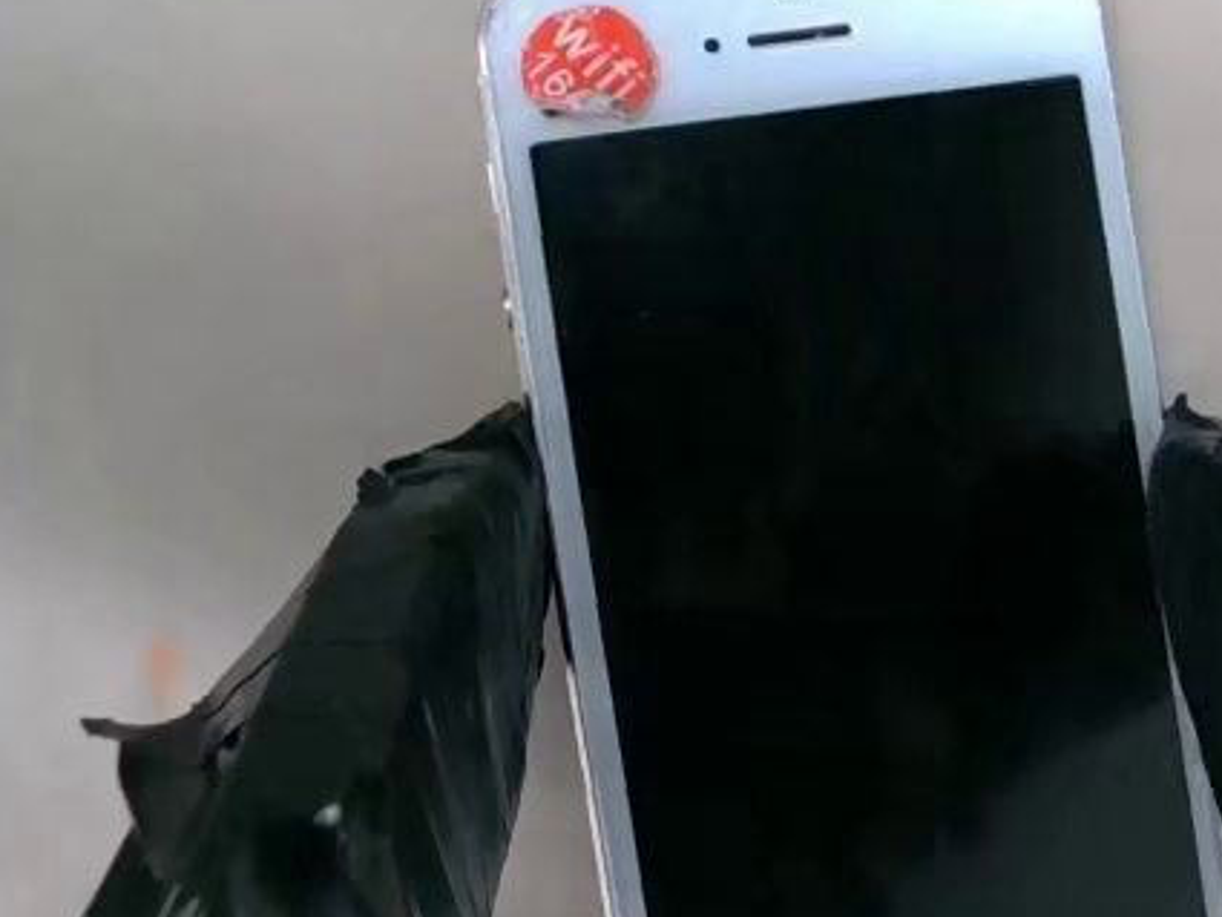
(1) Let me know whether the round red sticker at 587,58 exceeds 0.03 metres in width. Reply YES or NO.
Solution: NO
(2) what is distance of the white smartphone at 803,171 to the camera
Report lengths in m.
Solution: 0.099
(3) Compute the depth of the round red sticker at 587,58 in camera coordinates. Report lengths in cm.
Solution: 9.9
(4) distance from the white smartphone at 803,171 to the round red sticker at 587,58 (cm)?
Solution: 2.1
